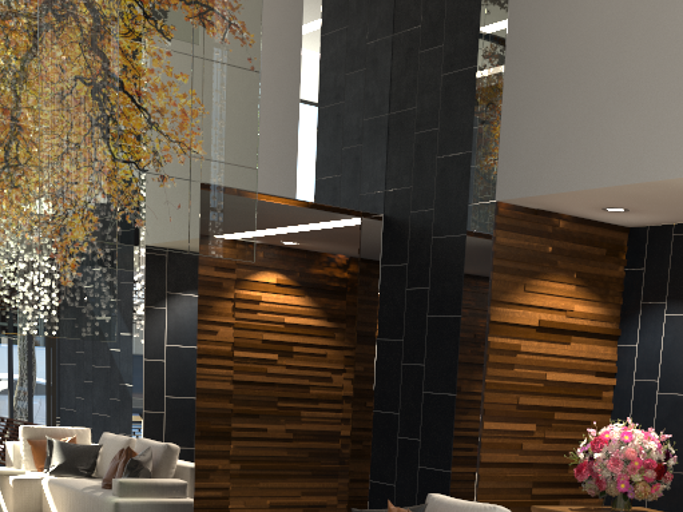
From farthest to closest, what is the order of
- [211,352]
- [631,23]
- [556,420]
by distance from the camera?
[211,352], [556,420], [631,23]

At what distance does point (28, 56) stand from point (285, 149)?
7.55 feet

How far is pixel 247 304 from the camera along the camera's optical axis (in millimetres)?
12071

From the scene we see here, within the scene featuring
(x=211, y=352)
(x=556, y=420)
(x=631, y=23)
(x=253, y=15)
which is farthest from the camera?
(x=211, y=352)

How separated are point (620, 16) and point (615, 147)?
75 cm

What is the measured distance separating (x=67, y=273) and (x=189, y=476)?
1.97 meters

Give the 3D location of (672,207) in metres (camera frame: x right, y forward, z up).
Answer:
(2.20, 7.94, 0.33)

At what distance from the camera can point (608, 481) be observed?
25.3 ft

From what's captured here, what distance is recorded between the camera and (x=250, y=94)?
787 centimetres

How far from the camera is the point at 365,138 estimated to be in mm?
9422

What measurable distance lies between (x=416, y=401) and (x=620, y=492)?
1.84m

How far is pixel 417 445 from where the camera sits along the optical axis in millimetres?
8773

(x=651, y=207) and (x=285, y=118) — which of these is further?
(x=285, y=118)

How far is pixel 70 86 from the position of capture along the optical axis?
286 inches

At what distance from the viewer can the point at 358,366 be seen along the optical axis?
957 cm

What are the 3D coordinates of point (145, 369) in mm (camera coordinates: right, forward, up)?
(-1364, 8337, -783)

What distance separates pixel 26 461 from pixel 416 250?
3223mm

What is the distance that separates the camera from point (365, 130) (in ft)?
30.9

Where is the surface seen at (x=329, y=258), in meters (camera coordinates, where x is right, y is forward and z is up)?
(-0.12, 12.63, -0.04)

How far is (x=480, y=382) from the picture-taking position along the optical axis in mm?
8220

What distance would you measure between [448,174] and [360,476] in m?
2.45

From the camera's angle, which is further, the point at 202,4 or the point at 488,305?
the point at 488,305

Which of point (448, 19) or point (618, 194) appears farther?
point (448, 19)
